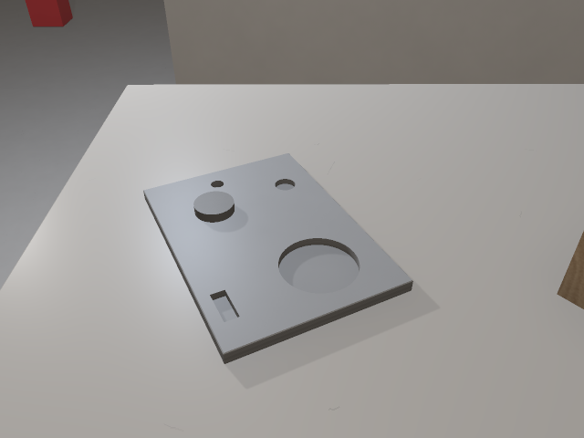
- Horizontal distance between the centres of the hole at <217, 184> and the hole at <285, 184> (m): 0.05
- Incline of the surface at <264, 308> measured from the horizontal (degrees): 0
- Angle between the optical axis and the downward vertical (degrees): 53
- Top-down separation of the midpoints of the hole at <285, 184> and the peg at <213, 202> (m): 0.06
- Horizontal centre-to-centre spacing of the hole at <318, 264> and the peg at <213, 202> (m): 0.09
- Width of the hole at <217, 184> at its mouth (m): 0.01
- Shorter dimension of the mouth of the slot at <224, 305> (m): 0.01
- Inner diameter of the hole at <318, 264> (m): 0.05
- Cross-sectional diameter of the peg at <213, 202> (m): 0.03
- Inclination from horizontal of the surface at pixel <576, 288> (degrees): 90
